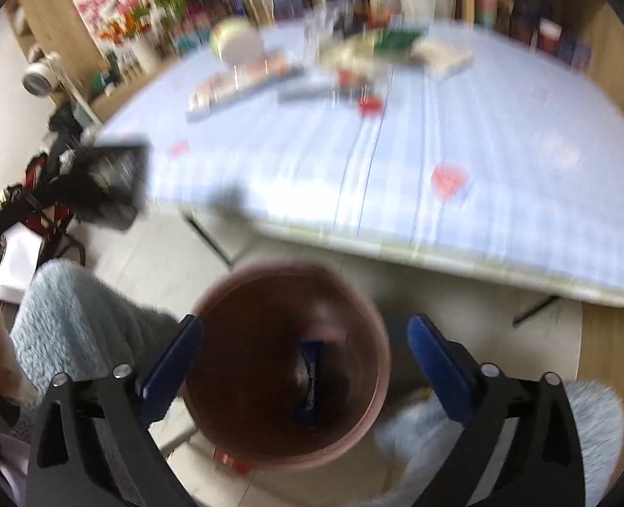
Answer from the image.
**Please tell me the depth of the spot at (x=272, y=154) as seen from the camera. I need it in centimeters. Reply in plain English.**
The spot at (x=272, y=154) sits 18.8 cm from the camera.

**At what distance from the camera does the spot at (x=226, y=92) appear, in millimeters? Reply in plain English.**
Measured from the camera, the spot at (x=226, y=92) is 278 mm away.

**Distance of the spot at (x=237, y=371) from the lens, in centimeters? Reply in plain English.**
Along the camera's viewing axis, the spot at (x=237, y=371) is 40.3 cm out.

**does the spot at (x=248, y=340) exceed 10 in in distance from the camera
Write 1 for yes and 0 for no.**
1

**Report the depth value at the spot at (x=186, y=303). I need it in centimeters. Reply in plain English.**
The camera sees the spot at (x=186, y=303) at a depth of 71.7 cm.

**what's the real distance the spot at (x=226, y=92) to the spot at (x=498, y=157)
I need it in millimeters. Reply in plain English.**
The segment joining the spot at (x=226, y=92) and the spot at (x=498, y=157) has a length of 319 mm.

